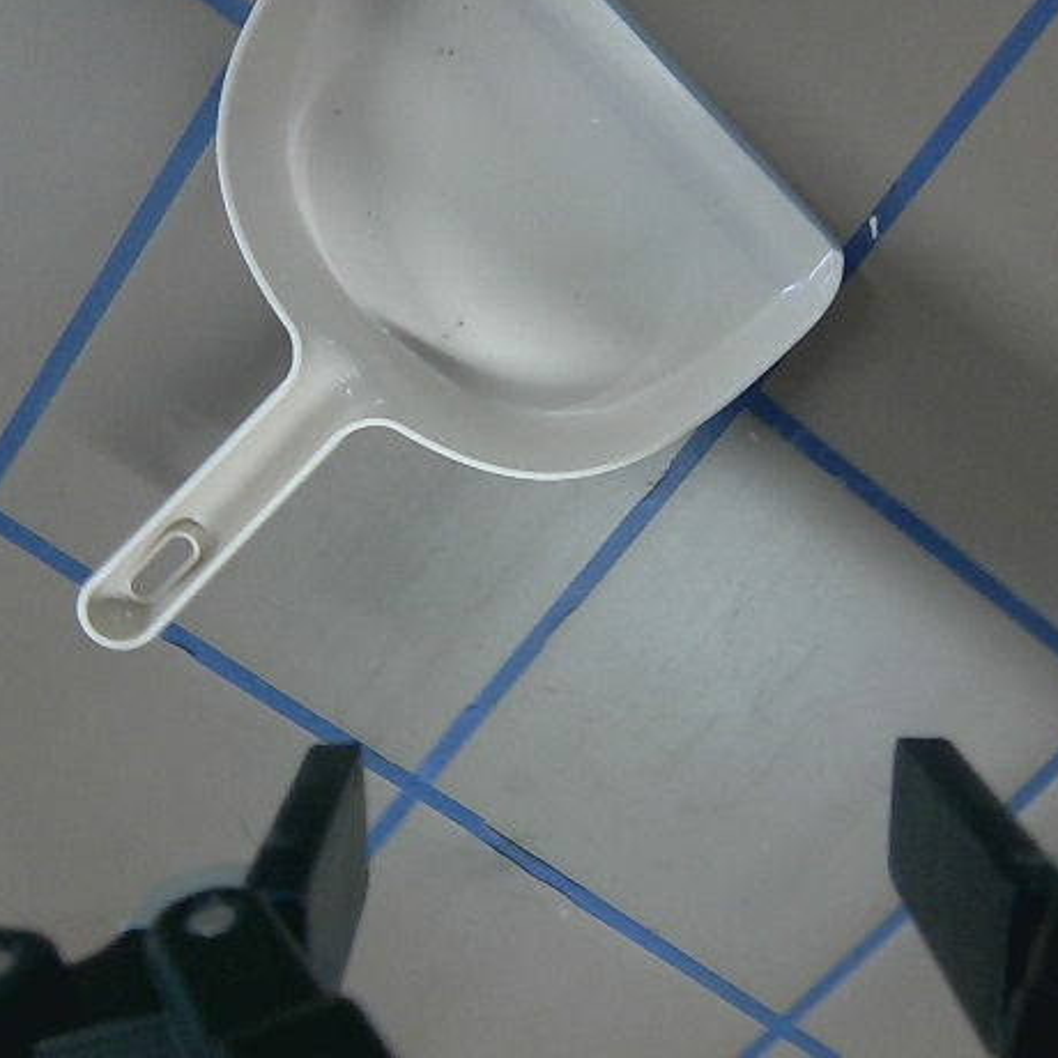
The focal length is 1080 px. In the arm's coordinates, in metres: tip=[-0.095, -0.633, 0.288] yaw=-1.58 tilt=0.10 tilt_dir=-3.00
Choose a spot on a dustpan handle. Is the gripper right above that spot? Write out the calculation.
Dustpan handle: pixel (295, 426)
Where the gripper would land: (584, 381)
Offset right in the picture: about -0.109 m
Offset up in the picture: about -0.006 m
Picture right, in the arm's axes = (cos(yaw), sin(yaw)) = (cos(-1.58), sin(-1.58)) = (-0.009, -1.000)
Picture up, in the arm's axes = (-sin(yaw), cos(yaw)) = (1.000, -0.009)
Move = offset right * picture right + offset up * picture up = -0.109 * (-0.009, -1.000) + (-0.006) * (1.000, -0.009) = (-0.005, 0.109) m
Target = tip + move = (-0.095, -0.633) + (-0.005, 0.109) = (-0.100, -0.524) m
Length of the move = sqrt((-0.005)^2 + 0.109^2) = 0.109 m
Lined up (within 0.02 m)? 0.109 >= 0.02, so no
